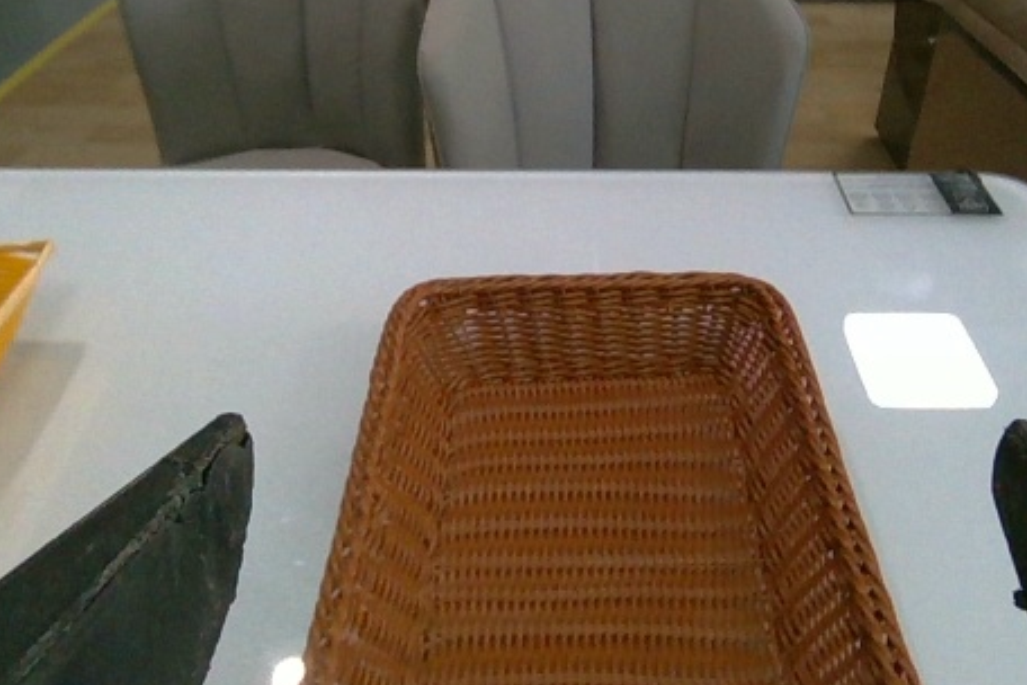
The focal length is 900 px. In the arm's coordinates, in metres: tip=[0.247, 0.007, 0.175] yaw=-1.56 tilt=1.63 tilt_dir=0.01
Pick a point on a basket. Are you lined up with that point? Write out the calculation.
Basket: at (602, 564)
Spot straight below the gripper: below the image
Offset right in the image: about 0.010 m
Offset up in the image: about 0.258 m
Image right, in the arm's axes = (cos(yaw), sin(yaw)) = (cos(-1.56), sin(-1.56)) = (0.011, -1.000)
Image up, in the arm's axes = (-sin(yaw), cos(yaw)) = (1.000, 0.011)
Move = offset right * image right + offset up * image up = 0.010 * (0.011, -1.000) + 0.258 * (1.000, 0.011) = (0.258, -0.007) m
New position = tip + move = (0.247, 0.007) + (0.258, -0.007) = (0.505, 0.000) m
Distance to move = sqrt(0.258^2 + (-0.007)^2) = 0.258 m
Lined up (within 0.02 m)? 0.258 >= 0.02, so no
